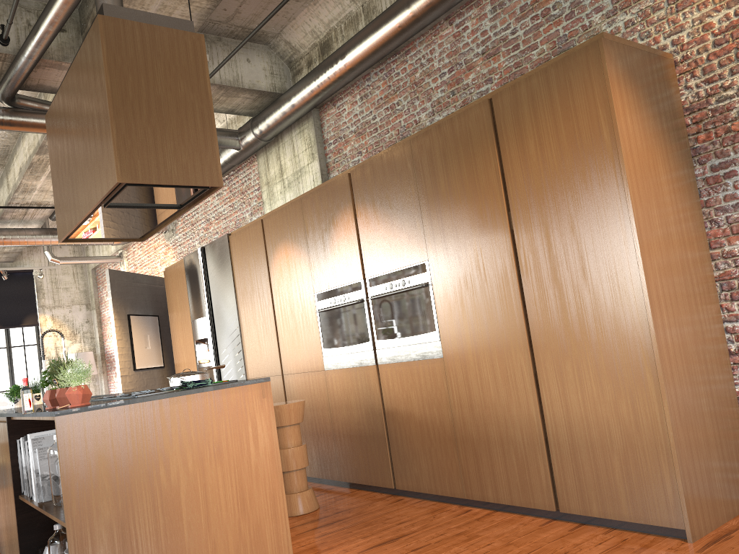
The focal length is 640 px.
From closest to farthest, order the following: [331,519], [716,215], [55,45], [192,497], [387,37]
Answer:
[192,497] → [716,215] → [331,519] → [387,37] → [55,45]

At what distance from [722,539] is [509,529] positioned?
1.30 metres

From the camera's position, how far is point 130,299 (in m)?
10.3

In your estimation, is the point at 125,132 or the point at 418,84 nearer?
the point at 125,132

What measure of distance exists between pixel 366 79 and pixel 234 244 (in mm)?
2556

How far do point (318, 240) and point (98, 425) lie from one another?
3.42 m

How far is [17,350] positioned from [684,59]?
15.7 metres

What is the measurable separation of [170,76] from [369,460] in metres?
3.74

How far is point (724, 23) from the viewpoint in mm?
4147

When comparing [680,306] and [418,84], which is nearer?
[680,306]

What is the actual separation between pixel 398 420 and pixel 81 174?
3190mm

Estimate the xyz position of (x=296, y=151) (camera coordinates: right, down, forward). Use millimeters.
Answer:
(-924, -1868, 8152)

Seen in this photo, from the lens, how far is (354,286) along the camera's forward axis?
19.7 ft

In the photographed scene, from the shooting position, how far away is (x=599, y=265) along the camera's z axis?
3.96 meters

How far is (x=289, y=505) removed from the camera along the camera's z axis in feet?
18.3

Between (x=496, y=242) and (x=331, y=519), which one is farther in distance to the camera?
(x=331, y=519)

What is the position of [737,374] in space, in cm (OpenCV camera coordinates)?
(243, 50, 422)

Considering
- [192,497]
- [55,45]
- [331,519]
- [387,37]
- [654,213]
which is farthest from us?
[55,45]

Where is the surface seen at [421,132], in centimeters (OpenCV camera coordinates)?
(42, -134, 518)

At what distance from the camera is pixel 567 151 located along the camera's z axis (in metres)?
4.08

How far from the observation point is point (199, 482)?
3671 millimetres

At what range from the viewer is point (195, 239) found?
442 inches

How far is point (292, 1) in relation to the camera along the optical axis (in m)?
7.10
